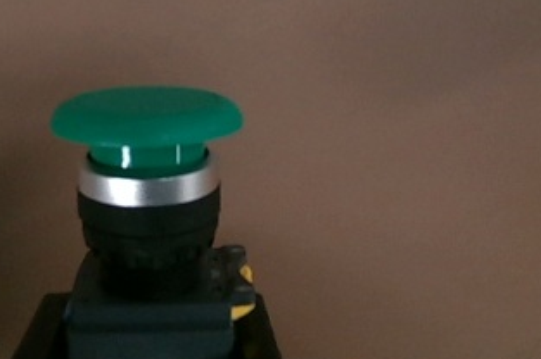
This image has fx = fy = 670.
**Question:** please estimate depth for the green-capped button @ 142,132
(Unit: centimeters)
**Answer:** 12.1

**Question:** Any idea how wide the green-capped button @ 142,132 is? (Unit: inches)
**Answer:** 1.3

